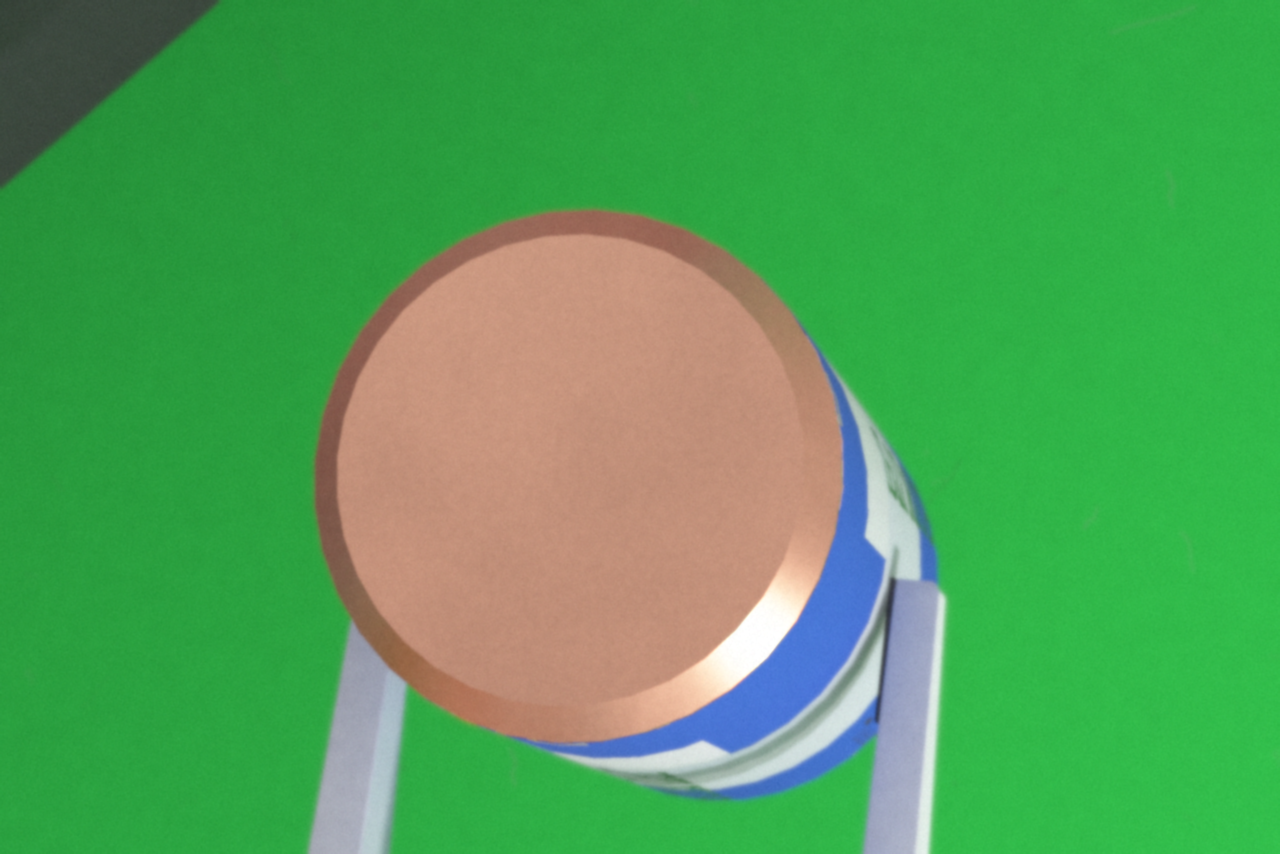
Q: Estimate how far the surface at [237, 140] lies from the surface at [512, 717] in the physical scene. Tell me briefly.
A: Roughly 323 mm in a straight line.
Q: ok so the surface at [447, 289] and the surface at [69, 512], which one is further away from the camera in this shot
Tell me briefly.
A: Looks like the surface at [69, 512].
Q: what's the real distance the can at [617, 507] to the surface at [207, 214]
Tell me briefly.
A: 317 mm or so.
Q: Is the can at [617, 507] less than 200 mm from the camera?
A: No
